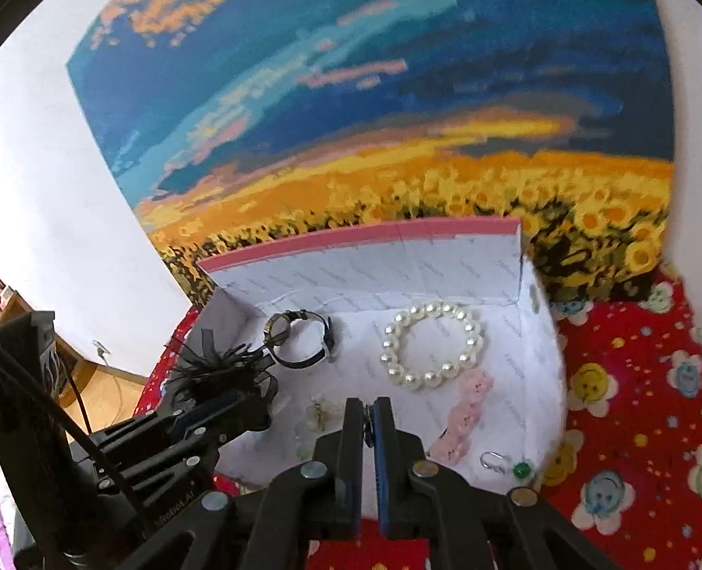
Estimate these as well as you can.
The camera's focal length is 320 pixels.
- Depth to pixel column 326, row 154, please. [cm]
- 20.4 cm
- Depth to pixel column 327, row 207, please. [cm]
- 23.2 cm
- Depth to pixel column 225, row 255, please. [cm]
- 26.2 cm
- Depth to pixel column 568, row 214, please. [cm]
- 17.0 cm
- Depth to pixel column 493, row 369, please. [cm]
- 19.2 cm
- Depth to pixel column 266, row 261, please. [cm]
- 25.9 cm
